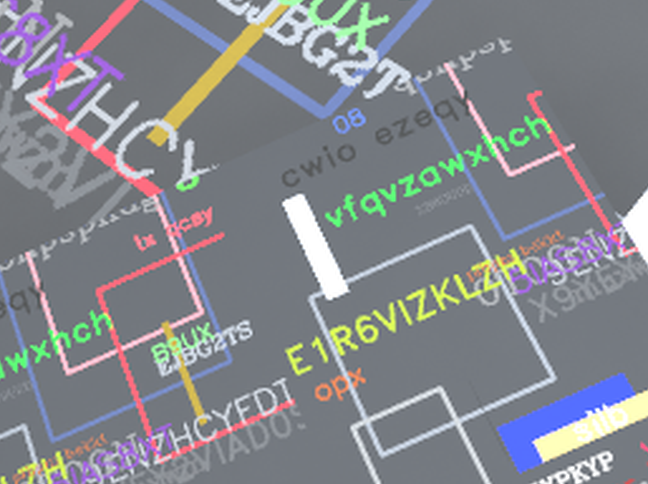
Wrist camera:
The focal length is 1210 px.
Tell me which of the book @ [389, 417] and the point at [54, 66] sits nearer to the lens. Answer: The book @ [389, 417], it seems.
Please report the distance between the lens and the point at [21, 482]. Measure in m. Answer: It's 0.240 m away.
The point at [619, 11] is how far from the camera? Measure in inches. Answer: 11.6 in, roughly.
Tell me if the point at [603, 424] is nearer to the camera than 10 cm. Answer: no
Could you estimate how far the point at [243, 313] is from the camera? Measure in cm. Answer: Its depth is about 24.8 cm.
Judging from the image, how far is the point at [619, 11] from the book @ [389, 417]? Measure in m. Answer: It's about 0.122 m.
